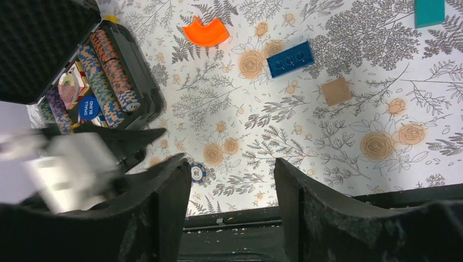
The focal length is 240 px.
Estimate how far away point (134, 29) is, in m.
0.488
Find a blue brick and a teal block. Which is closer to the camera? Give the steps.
Blue brick: at (295, 57), depth ≈ 34.0 cm
Teal block: at (434, 13), depth ≈ 26.7 cm
Depths: 26.7 < 34.0
Answer: teal block
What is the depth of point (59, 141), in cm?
16.2
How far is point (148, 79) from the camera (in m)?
0.461
